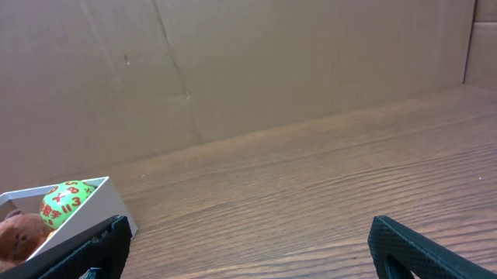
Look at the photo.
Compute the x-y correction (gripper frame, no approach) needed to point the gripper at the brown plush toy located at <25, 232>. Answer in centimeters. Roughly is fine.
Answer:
28 cm to the left / 17 cm down
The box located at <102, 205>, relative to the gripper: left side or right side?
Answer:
left
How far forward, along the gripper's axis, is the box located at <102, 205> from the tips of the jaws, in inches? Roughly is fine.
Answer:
about 8 in
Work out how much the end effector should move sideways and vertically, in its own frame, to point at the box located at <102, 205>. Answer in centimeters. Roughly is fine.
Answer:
19 cm to the left / 15 cm down
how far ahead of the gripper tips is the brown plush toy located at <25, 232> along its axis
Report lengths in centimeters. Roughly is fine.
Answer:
about 16 cm
